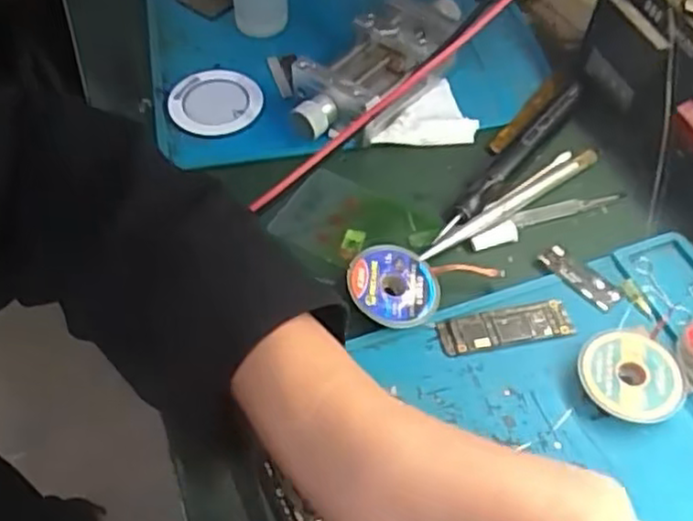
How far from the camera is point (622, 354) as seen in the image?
327mm

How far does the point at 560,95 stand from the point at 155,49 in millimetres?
260

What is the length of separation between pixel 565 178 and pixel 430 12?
14.2 centimetres

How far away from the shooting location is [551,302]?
358 mm

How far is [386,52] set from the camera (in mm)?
439

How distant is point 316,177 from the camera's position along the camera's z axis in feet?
1.324

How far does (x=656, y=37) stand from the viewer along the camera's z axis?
37.8cm

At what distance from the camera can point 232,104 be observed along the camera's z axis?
439 millimetres

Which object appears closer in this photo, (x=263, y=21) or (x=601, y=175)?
(x=601, y=175)

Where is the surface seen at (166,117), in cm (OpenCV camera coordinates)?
(-11.1, -8.8, 43.8)

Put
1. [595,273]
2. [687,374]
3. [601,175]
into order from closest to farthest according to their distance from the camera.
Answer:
[687,374]
[595,273]
[601,175]

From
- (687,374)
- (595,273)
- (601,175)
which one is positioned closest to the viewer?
(687,374)

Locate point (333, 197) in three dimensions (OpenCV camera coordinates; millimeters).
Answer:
(-7, -35, 402)

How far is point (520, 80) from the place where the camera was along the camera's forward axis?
492 mm

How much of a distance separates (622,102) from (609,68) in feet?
0.066

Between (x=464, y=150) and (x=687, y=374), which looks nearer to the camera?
(x=687, y=374)

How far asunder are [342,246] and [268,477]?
0.135 m

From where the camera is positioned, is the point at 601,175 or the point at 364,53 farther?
the point at 364,53

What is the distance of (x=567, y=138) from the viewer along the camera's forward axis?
422 mm

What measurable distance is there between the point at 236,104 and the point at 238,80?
2.0 cm

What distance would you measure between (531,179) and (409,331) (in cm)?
12.1

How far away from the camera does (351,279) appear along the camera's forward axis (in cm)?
35.0

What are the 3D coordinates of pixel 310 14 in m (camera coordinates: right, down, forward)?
(-0.025, -0.168, 0.492)
